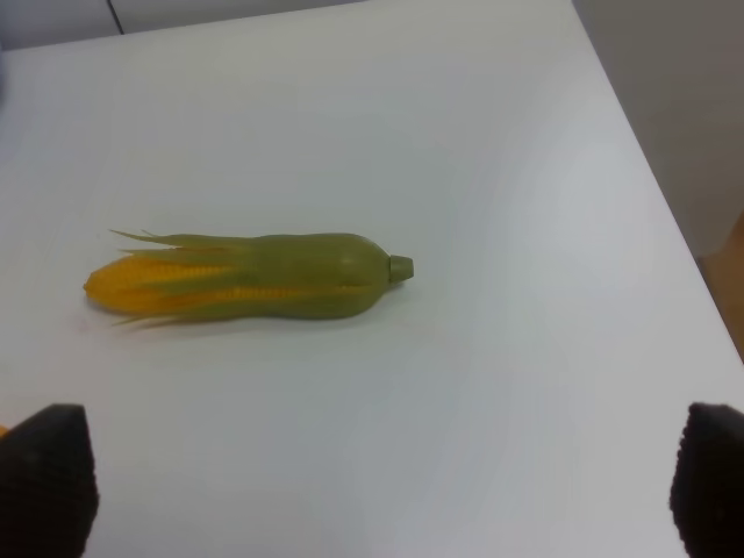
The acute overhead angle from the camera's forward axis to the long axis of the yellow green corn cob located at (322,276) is 83 degrees.
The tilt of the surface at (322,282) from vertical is 34 degrees.
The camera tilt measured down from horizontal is 54 degrees.
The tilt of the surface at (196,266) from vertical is 77 degrees.
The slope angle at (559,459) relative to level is 0 degrees.
